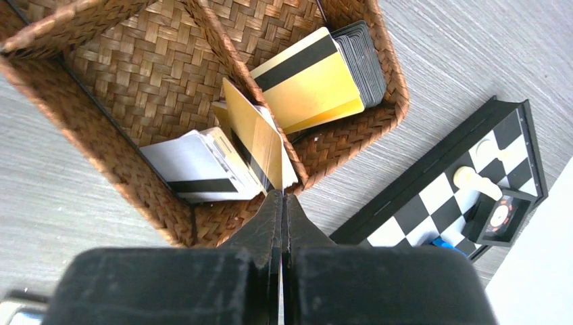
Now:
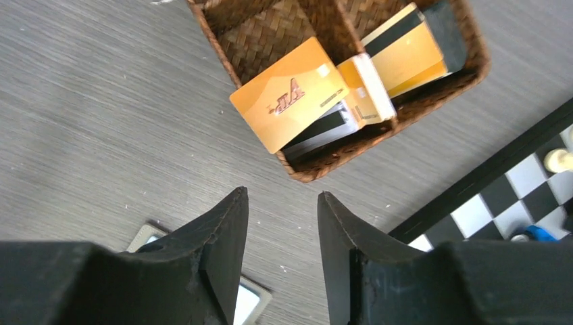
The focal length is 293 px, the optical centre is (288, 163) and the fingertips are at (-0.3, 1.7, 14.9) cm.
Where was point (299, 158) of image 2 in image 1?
[200, 204]
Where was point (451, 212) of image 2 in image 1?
[368, 235]
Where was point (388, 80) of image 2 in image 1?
[291, 115]
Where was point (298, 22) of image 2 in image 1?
[184, 30]
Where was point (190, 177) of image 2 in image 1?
[61, 233]
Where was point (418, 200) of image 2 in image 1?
[337, 219]
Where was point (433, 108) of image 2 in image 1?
[348, 157]
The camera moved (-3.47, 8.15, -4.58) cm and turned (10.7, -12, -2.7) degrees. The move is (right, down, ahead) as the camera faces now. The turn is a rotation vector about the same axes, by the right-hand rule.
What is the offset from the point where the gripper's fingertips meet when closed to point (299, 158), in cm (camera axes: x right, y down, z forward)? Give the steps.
Match in image 1: (200, 204)
Lens distortion: small
Without the rotation = (200, 204) rotated by (-10.7, 12, 2.7) degrees = (259, 256)
Disparity in y = 256 - 158 = 98 px
Pixels from centre = 256 - 163 = 93 px
Depth = (focal length · move down - pixels from centre · move ahead) / disparity = (293 · 8.15 - 93 · (-4.58)) / 98 = (2387.95 - (-425.94)) / 98 = 2813.89 / 98 = 28.7 cm
Right of the camera = (x - centre x) · depth / focal length = (299 - 288) · 28.7 / 293 = 1.1 cm
Down from the camera = (y - centre y) · depth / focal length = (158 - 163) · 28.7 / 293 = -0.5 cm
Offset = (right, down, depth) - fingertips = (1.1, -0.5, 28.7) - (-0.3, 1.7, 14.9) = (1.4, -2.2, 13.8) cm
Is that point where the fingertips would close? no
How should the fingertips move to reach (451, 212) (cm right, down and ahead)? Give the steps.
Match in image 1: (368, 235)
Lens distortion: small
Without the rotation = (368, 235) rotated by (-10.7, 12, 2.7) degrees = (442, 312)
Disparity in y = 312 - 212 = 100 px
Pixels from centre = 312 - 163 = 149 px
Depth = (focal length · move down - pixels from centre · move ahead) / disparity = (293 · 8.15 - 149 · (-4.58)) / 100 = (2387.95 - (-682.42)) / 100 = 3070.37 / 100 = 30.7 cm
Right of the camera = (x - centre x) · depth / focal length = (451 - 288) · 30.7 / 293 = 17.1 cm
Down from the camera = (y - centre y) · depth / focal length = (212 - 163) · 30.7 / 293 = 5.1 cm
Offset = (right, down, depth) - fingertips = (17.1, 5.1, 30.7) - (-0.3, 1.7, 14.9) = (17.4, 3.4, 15.8) cm
Is that point where the fingertips would close? no
